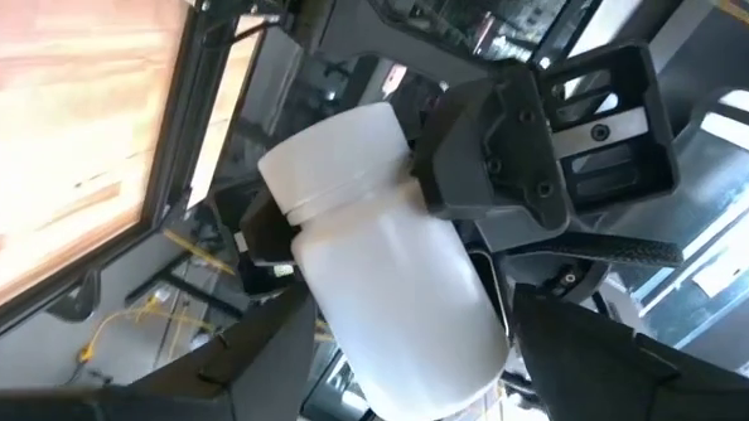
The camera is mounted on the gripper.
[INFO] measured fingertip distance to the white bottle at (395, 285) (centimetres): 2.1
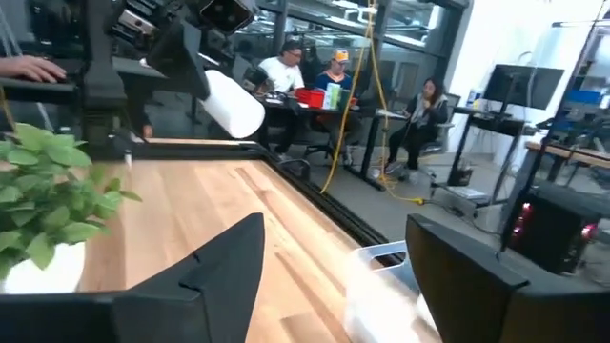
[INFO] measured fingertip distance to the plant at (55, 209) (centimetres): 23.9
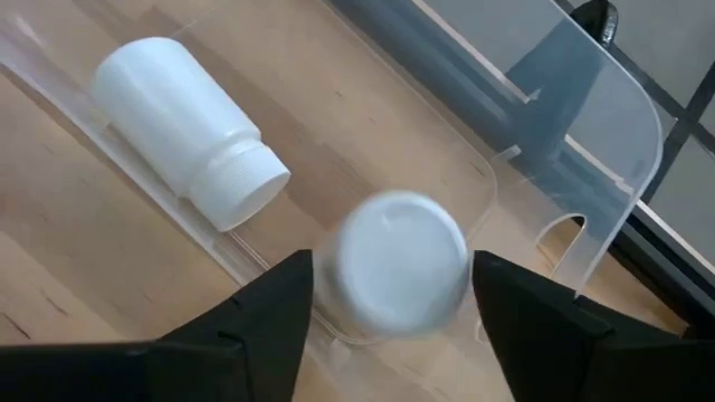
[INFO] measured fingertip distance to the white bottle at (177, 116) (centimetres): 8.9
